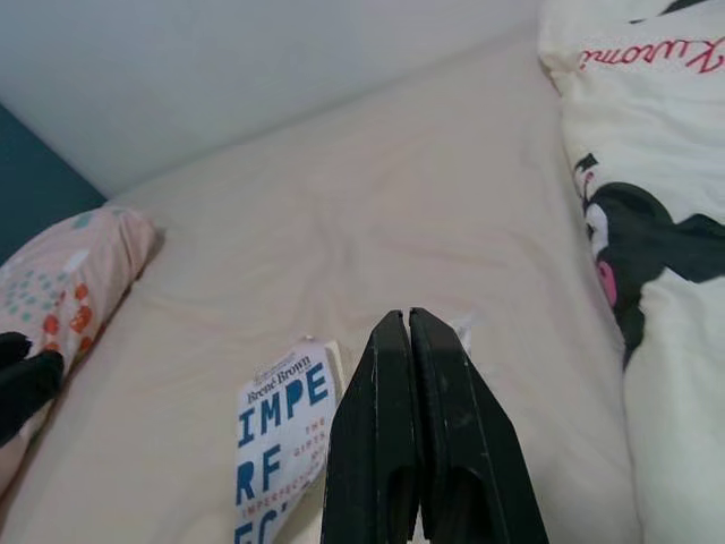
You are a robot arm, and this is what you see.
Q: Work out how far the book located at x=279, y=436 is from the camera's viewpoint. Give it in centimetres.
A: 46.1 centimetres
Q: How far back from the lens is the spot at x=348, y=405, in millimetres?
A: 77 millimetres
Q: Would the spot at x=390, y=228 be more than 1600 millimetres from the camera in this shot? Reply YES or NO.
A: NO
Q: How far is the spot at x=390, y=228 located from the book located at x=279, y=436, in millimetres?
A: 300 millimetres
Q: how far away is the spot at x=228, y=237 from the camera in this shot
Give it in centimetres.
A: 81.6 centimetres
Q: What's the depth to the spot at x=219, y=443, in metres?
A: 0.516 metres
